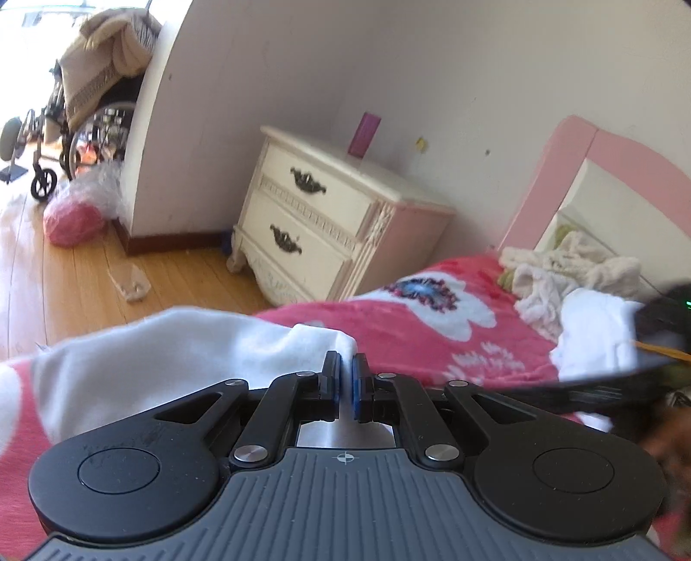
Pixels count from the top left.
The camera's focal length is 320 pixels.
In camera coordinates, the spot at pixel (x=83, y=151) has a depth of 47.1 inches.
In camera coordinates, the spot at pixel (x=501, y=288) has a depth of 24.5 inches.
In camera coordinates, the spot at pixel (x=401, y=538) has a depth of 1.6 inches.
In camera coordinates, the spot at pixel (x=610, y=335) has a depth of 16.0 inches.
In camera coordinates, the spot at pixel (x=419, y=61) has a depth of 39.4 inches.
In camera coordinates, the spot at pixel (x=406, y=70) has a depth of 40.9 inches.
